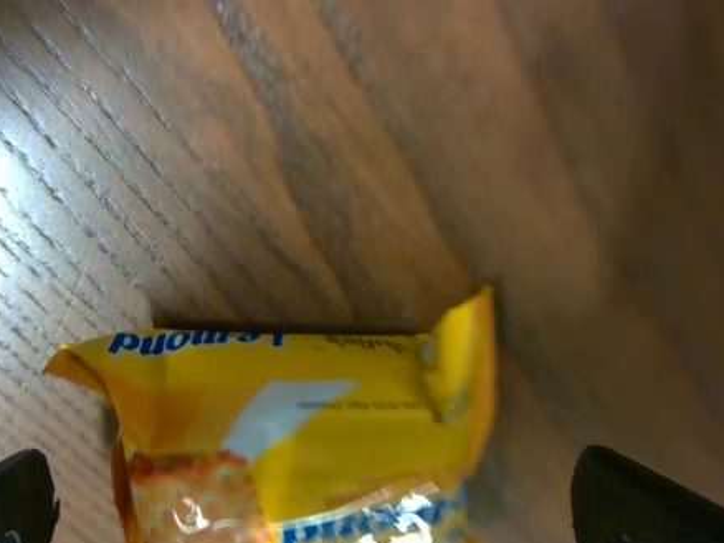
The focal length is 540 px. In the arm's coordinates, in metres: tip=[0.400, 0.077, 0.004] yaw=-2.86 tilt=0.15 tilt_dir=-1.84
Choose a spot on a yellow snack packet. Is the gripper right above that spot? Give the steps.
Yellow snack packet: pixel (300, 444)
Going straight down, the gripper lands at: (303, 491)
Error right in the image ~ -0.001 m
Error up in the image ~ 0.016 m
Image right, in the arm's axes = (cos(yaw), sin(yaw)) = (cos(-2.86), sin(-2.86)) = (-0.961, -0.278)
Image up, in the arm's axes = (-sin(yaw), cos(yaw)) = (0.278, -0.961)
Move = error right * image right + error up * image up = -0.001 * (-0.961, -0.278) + 0.016 * (0.278, -0.961) = (0.005, -0.015) m
New position = tip + move = (0.400, 0.077) + (0.005, -0.015) = (0.405, 0.062) m
Length of the move = sqrt(0.005**2 + (-0.015)**2) = 0.016 m
Lined up (within 0.02 m)? 0.016 < 0.02, so yes
